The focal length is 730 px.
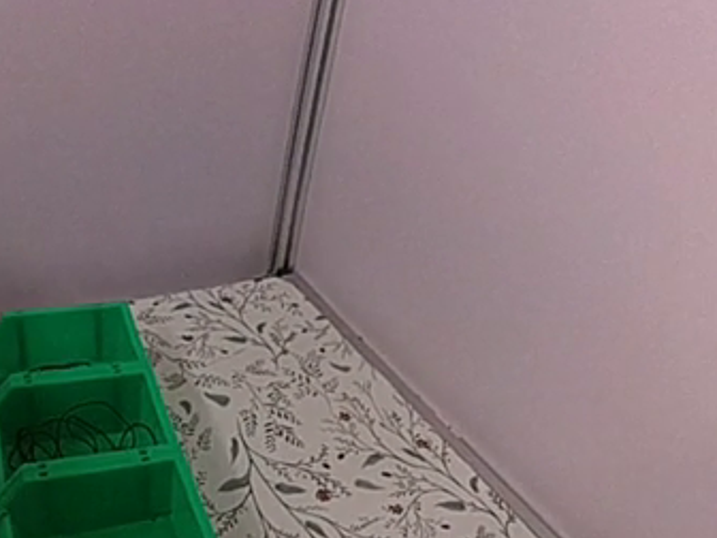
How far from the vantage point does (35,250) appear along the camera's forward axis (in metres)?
0.87

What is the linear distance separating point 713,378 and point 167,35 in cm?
70.7

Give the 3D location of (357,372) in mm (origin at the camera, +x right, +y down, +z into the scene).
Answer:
(-1, 127, 885)

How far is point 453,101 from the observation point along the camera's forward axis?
780 mm

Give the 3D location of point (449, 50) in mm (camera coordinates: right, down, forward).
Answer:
(99, -240, 772)

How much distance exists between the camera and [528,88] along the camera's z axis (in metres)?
0.69

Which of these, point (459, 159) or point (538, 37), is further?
point (459, 159)

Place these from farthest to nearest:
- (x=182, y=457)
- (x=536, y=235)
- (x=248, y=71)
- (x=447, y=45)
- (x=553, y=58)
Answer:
(x=248, y=71), (x=447, y=45), (x=536, y=235), (x=553, y=58), (x=182, y=457)

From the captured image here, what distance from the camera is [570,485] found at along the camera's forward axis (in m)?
0.70

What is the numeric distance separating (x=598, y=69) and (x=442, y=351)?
37.3cm

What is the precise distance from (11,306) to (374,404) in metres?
0.49

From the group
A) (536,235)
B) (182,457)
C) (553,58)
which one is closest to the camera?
(182,457)

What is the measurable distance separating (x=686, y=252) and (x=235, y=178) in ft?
2.05

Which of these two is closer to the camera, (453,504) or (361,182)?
(453,504)

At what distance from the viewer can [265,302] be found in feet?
3.23

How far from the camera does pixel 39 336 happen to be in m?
0.74

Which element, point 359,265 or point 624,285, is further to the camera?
point 359,265

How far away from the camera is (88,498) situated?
571mm

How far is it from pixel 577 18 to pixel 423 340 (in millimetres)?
415

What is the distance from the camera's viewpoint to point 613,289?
63.6 cm

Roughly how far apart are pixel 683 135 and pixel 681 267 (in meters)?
0.11

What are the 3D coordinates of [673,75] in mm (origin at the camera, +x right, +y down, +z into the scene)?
(263, -165, 560)

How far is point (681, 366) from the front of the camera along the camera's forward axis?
583mm
